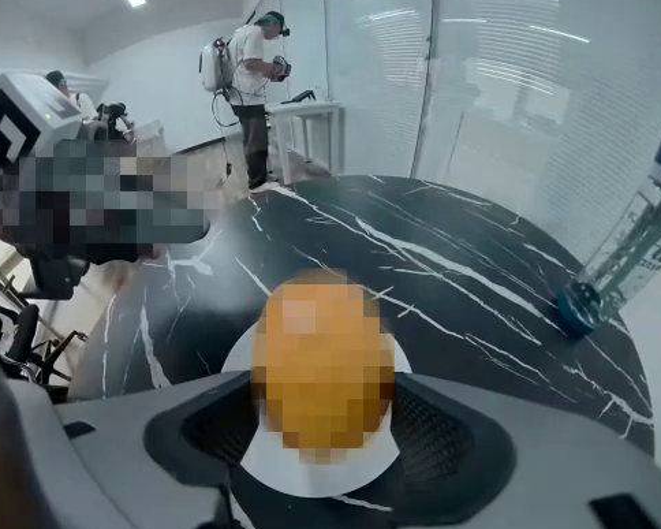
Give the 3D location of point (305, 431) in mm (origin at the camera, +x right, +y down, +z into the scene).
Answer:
(-10, 65, 66)

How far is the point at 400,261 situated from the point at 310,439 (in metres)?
0.213

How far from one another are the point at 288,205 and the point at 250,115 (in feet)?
5.810

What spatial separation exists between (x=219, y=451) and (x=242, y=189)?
2.419 metres

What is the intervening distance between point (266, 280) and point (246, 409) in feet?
0.554

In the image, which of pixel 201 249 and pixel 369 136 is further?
pixel 369 136

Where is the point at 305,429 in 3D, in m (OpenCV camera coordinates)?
(-0.010, 0.064, 0.066)

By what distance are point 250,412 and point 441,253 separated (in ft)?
0.870

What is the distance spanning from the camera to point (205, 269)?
24.6 centimetres

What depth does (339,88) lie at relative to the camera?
4.890 feet

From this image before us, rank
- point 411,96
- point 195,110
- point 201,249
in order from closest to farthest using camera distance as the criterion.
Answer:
point 201,249
point 411,96
point 195,110

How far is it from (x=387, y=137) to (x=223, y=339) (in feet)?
5.171

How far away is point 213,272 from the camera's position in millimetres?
241

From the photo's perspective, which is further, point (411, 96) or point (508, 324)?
point (411, 96)

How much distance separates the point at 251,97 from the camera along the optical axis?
1.384m

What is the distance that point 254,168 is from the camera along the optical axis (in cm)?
188.5

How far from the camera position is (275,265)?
0.245 metres

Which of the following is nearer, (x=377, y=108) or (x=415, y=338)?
(x=415, y=338)

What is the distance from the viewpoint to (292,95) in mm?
2238

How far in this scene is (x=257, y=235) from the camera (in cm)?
28.9

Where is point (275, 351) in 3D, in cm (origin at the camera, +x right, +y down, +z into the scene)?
(-2.3, 3.6, 7.9)

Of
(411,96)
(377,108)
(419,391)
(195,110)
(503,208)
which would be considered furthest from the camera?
(195,110)

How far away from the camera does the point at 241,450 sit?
62 millimetres
